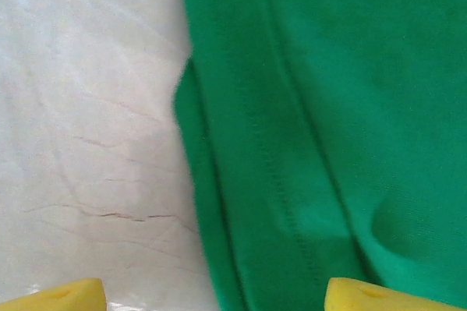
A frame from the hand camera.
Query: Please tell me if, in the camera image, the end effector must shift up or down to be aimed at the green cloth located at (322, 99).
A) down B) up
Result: B
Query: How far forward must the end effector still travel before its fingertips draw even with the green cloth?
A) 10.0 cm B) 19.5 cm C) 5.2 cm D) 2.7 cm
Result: C
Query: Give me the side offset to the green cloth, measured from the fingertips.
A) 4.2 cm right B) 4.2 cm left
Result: A
